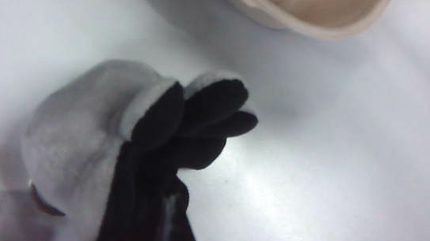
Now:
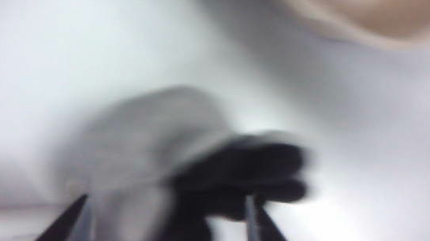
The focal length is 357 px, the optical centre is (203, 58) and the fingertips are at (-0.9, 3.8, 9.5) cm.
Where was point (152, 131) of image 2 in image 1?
[94, 107]
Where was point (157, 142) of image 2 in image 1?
[100, 117]
